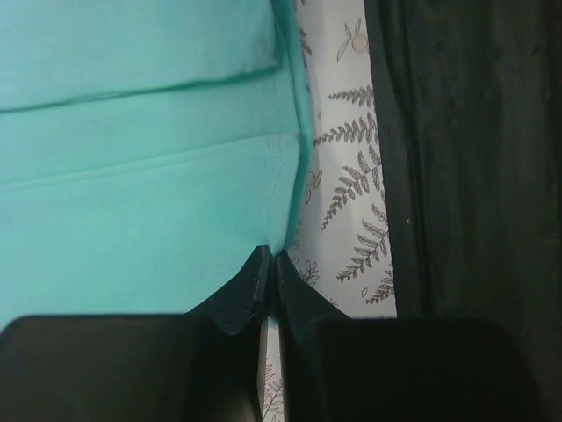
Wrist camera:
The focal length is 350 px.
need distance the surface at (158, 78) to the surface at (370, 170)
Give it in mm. My estimate is 121 mm.
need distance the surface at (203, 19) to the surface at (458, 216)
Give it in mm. My estimate is 166 mm.
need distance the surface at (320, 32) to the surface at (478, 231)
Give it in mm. My estimate is 130 mm.
